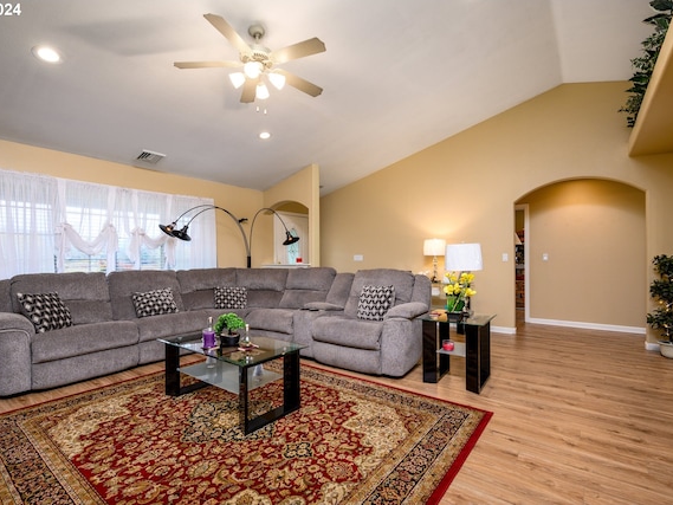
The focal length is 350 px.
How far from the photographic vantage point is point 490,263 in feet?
17.0

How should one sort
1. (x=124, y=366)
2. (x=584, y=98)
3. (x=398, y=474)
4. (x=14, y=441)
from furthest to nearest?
1. (x=584, y=98)
2. (x=124, y=366)
3. (x=14, y=441)
4. (x=398, y=474)

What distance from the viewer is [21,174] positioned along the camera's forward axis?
375 centimetres

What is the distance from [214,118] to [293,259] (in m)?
3.53

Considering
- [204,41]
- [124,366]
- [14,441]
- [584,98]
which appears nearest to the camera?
[14,441]

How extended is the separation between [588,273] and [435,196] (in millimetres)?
2642

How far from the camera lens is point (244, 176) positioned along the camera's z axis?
5.57 m

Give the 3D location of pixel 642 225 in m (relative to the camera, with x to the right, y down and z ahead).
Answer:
(4.42, -0.39, 4.93)

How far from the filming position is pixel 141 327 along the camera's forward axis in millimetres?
3702

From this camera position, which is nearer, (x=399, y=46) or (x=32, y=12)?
(x=32, y=12)

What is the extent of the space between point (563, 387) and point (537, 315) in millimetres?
3277

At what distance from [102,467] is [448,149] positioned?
5.50m

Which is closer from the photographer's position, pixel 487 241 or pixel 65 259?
pixel 65 259

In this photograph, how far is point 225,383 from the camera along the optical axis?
102 inches

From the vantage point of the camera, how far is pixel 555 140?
4.70m

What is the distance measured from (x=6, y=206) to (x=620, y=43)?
260 inches

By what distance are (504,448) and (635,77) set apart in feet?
11.7

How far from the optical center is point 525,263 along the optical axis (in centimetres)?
602

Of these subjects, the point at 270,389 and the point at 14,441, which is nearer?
the point at 14,441

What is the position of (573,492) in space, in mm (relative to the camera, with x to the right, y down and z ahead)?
(1129, 1144, 1640)

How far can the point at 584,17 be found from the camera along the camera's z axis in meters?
3.34

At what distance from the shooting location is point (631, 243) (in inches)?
198

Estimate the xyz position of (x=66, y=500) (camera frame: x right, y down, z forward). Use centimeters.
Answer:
(-123, 114, 164)
